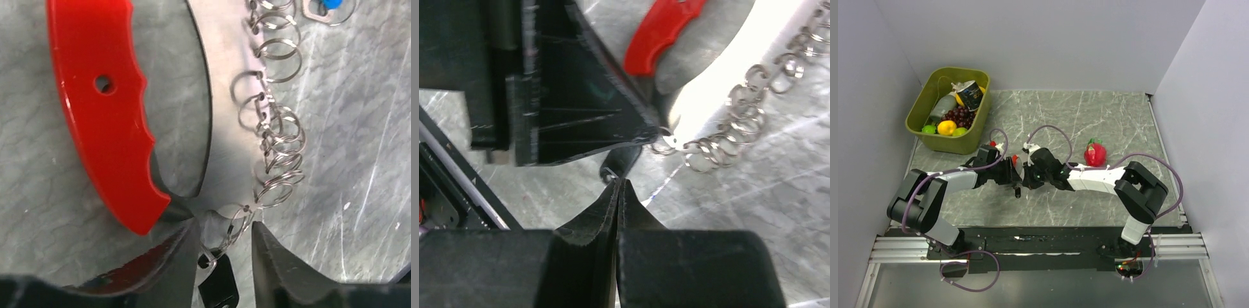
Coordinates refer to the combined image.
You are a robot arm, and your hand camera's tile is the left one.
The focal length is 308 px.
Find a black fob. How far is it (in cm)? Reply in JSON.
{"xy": [218, 284], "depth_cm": 17.5}
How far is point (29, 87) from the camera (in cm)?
9.9
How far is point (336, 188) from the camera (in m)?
0.224
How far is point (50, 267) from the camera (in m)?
0.120
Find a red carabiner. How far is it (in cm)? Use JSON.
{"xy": [104, 102], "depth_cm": 10.4}
